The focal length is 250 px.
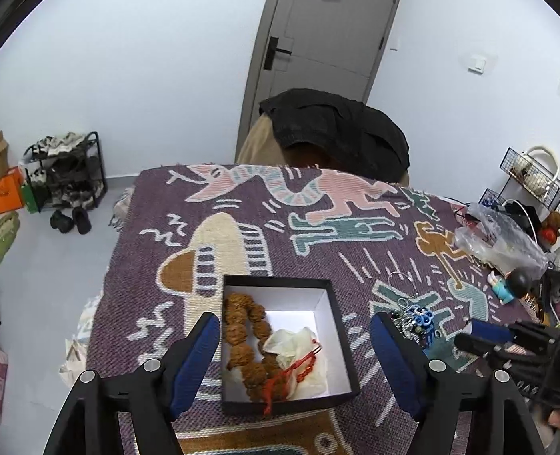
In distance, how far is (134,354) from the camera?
180 mm

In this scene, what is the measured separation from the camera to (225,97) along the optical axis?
4.625ft

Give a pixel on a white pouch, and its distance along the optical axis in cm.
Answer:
(291, 341), 20.1 cm

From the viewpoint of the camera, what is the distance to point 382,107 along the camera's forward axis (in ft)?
4.726

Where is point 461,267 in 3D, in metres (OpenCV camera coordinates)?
(0.361, 0.072, 0.391)

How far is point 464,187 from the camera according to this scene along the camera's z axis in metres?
0.901

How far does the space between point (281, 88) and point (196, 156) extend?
74.0cm

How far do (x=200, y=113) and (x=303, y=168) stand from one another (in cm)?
126.9

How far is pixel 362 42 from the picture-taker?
1285 millimetres

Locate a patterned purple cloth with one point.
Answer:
[331,227]

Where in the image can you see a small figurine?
[509, 285]

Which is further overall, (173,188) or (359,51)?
(359,51)

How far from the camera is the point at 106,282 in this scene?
8.62 inches

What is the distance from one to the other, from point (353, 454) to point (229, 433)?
0.110 metres

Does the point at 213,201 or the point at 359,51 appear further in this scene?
the point at 359,51

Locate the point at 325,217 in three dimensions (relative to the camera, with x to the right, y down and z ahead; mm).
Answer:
(77, -17, 417)

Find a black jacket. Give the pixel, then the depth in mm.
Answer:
[331, 131], 637 mm

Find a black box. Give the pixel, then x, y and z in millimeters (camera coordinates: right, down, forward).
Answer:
(333,311), at (48, 76, 209)

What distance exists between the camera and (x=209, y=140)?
157.8 centimetres

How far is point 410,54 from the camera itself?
1.104 metres

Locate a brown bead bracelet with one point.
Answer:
(247, 327)

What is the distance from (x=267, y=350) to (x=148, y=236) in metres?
0.220

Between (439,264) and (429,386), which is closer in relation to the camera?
(429,386)
